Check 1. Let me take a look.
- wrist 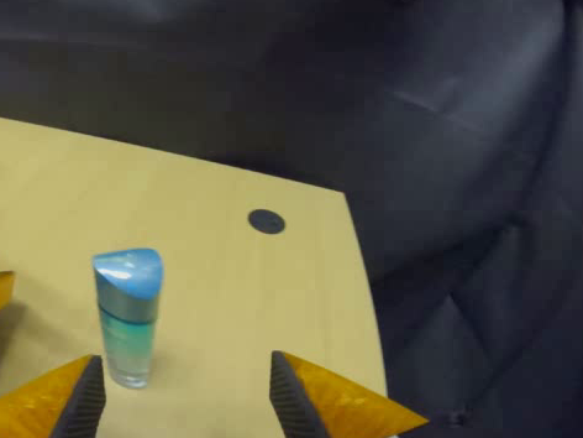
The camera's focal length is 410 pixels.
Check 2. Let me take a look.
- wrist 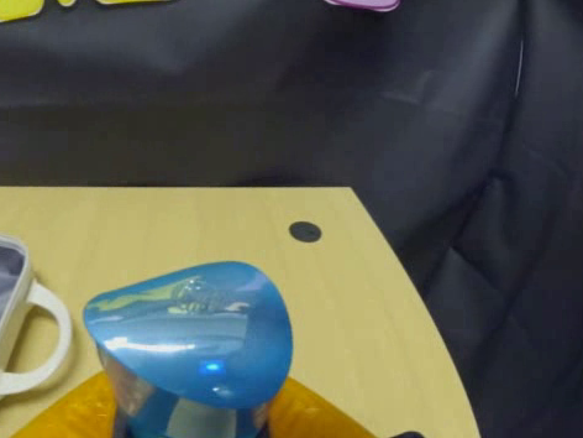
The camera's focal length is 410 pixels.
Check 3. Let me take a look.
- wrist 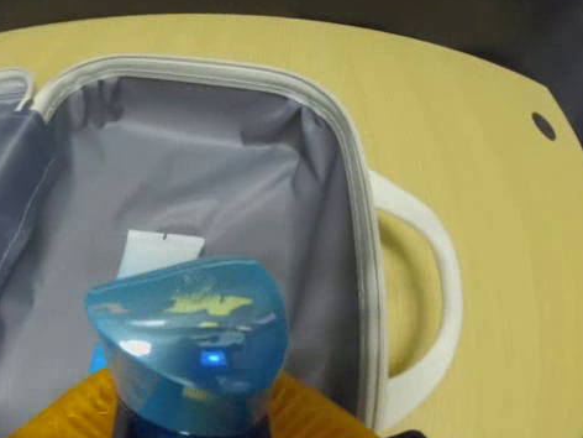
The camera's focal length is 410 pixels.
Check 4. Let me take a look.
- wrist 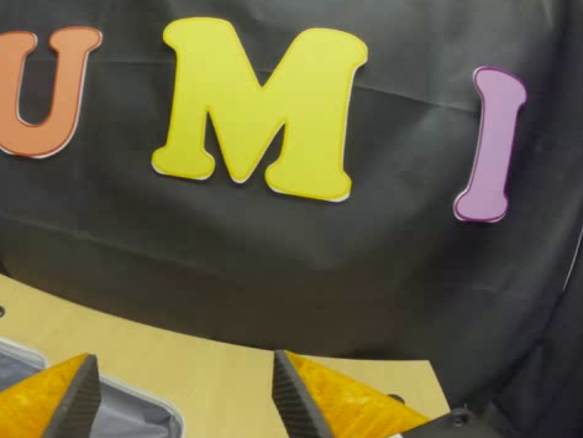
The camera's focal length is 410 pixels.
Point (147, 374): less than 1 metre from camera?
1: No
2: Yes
2
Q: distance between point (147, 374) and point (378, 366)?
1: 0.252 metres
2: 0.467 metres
2
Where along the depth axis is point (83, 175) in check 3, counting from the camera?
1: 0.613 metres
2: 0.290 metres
2
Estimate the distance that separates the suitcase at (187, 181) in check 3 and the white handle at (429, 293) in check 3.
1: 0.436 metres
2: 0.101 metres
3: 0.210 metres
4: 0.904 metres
3
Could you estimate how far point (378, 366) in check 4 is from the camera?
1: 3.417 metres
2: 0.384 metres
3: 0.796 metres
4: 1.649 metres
3
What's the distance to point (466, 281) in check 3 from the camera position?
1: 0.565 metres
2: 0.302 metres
2
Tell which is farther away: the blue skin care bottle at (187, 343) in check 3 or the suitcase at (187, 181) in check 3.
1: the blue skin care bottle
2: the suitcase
2
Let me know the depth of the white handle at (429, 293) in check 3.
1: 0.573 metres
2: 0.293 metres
2
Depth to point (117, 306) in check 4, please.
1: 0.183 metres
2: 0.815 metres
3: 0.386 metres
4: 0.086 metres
2
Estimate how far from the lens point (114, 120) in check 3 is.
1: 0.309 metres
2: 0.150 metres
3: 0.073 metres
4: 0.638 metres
1
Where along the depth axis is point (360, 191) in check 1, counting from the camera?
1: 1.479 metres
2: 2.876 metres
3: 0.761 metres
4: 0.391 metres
3
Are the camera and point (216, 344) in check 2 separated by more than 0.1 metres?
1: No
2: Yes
1
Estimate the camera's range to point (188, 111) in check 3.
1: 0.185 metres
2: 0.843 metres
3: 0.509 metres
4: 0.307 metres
4
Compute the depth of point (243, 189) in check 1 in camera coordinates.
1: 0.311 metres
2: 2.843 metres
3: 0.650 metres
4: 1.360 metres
3
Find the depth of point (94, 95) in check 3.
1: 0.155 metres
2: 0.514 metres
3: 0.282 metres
3
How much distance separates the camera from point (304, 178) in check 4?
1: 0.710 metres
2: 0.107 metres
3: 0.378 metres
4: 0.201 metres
1
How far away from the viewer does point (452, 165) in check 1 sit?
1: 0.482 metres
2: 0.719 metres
2
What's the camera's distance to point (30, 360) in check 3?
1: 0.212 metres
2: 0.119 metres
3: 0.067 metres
1
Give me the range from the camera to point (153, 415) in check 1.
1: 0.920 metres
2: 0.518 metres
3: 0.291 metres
3
